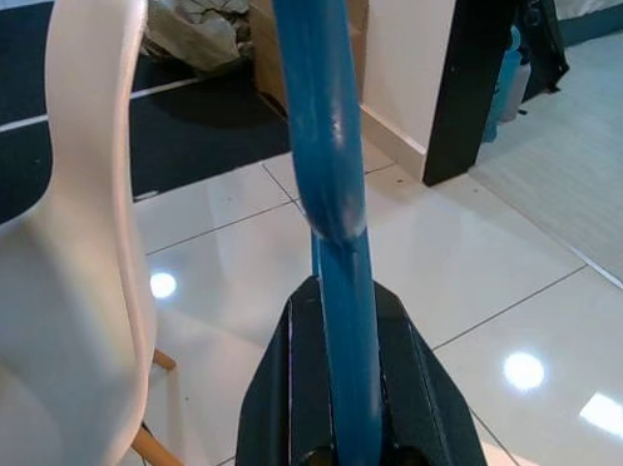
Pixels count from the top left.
whether pixel 276,350 is farther from the viewer than pixel 177,410
Answer: Nope
whether pixel 591,397 is farther from the viewer than pixel 64,115
Answer: Yep
Quick check: how far is pixel 591,397 from pixel 168,383?
Answer: 82.3 cm
Depth reading at pixel 582,390?
Answer: 101.1 cm
is the camera less than 130 cm away from pixel 192,417
Answer: Yep
What's the camera depth reading for pixel 168,383?
Answer: 98.3 cm
